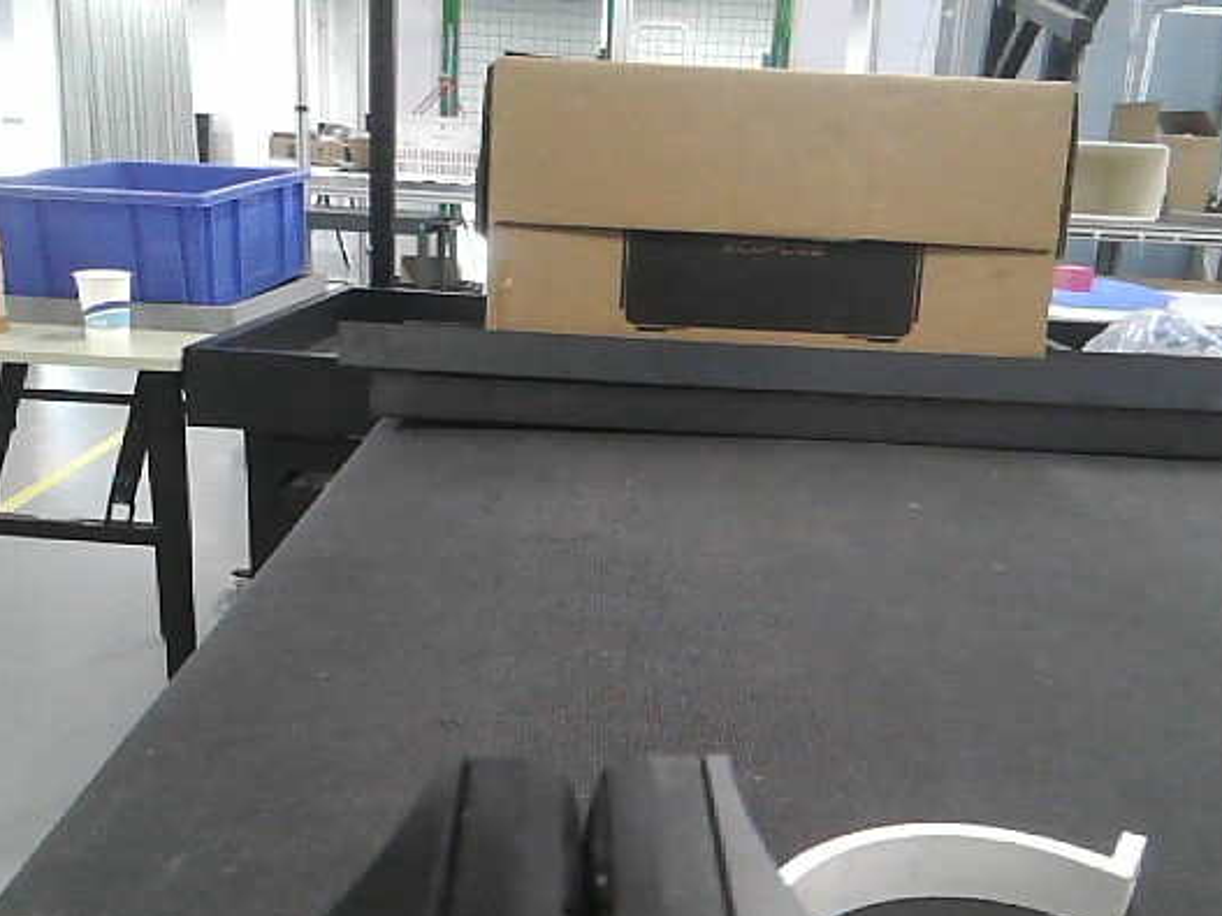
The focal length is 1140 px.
Depth to the arc strip at [961, 870], please.
A) 85.7 cm
B) 56.7 cm
C) 37.5 cm
Answer:
C
Judging from the image, how far is the blue bin at [151, 228] from the cardboard box at [775, 209]?
A) 48.9 cm
B) 91.6 cm
Answer:
B
How much distance separates the camera from the cardboard box at [775, 209]?
A) 13.3 cm
B) 48.1 cm
C) 91.4 cm
D) 25.3 cm
Answer:
C
